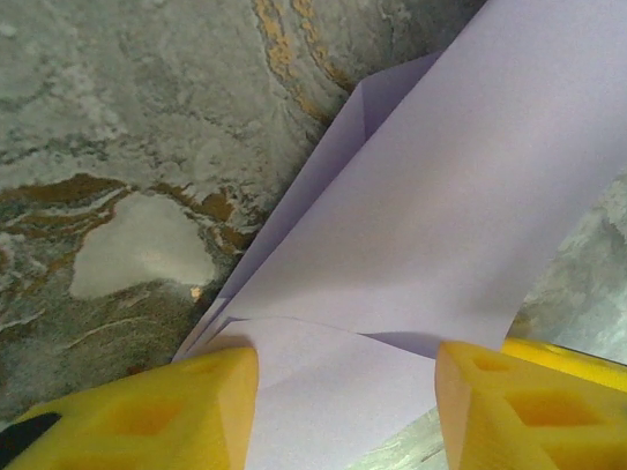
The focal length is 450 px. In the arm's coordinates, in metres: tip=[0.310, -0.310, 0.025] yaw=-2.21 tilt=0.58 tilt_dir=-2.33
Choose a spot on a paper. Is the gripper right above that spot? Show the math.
Paper: pixel (304, 357)
Where the gripper would land: (322, 343)
Offset right in the image ≈ -0.004 m
Offset up in the image ≈ -0.003 m
Image right, in the arm's axes = (cos(yaw), sin(yaw)) = (cos(-2.21), sin(-2.21)) = (-0.597, -0.803)
Image up, in the arm's axes = (-sin(yaw), cos(yaw)) = (0.803, -0.597)
Move = offset right × image right + offset up × image up = -0.004 × (-0.597, -0.803) + (-0.003) × (0.803, -0.597) = (0.000, 0.005) m
Target = tip + move = (0.310, -0.310) + (0.000, 0.005) = (0.310, -0.305) m
Length of the move = √(0.000² + 0.005²) = 0.005 m
Lined up (within 0.02 m)? 0.005 < 0.02, so yes
